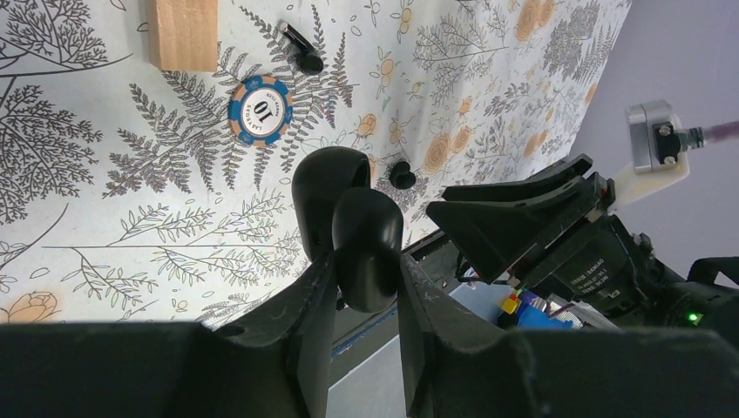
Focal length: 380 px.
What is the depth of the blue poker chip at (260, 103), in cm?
21.5
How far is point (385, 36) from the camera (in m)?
0.26
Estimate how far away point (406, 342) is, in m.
0.10
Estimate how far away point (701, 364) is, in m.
0.03
